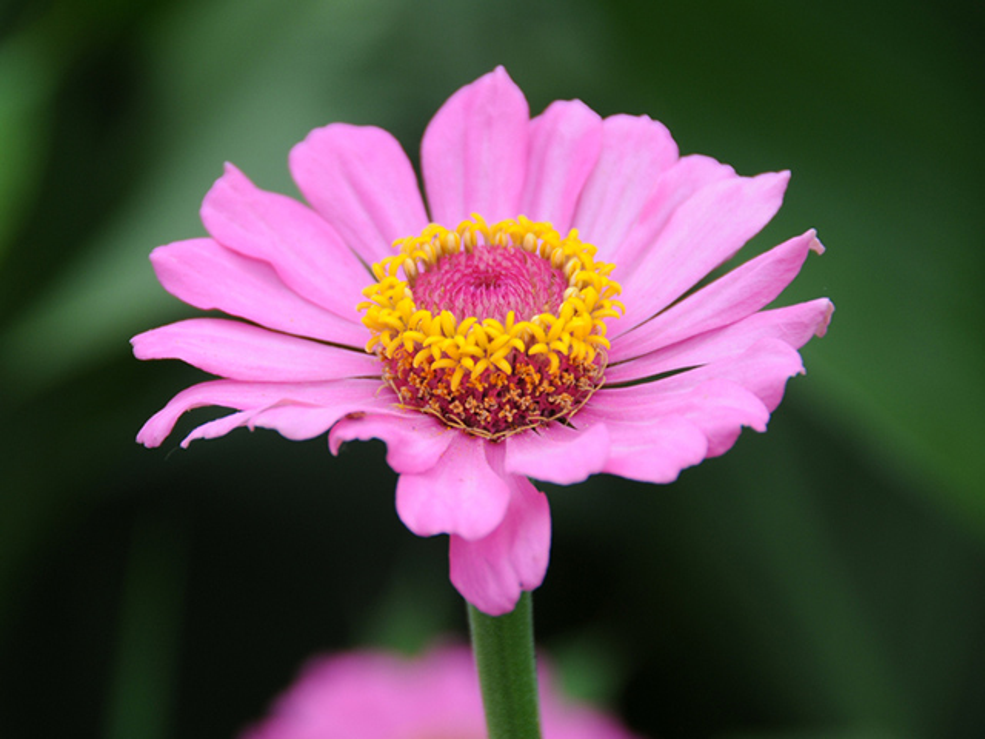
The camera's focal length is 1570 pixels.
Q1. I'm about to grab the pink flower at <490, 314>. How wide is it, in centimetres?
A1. Just about 7.1 centimetres.

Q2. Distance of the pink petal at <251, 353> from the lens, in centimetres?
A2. Around 15.6 centimetres.

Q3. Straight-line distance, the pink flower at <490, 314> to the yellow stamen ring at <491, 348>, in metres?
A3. Around 0.007 metres.

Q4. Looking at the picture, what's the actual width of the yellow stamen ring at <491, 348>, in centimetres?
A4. Maybe 2.4 centimetres.

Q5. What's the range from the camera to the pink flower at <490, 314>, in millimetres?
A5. That's 164 millimetres.

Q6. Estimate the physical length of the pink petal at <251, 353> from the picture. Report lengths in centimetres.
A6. It measures roughly 2.4 centimetres.

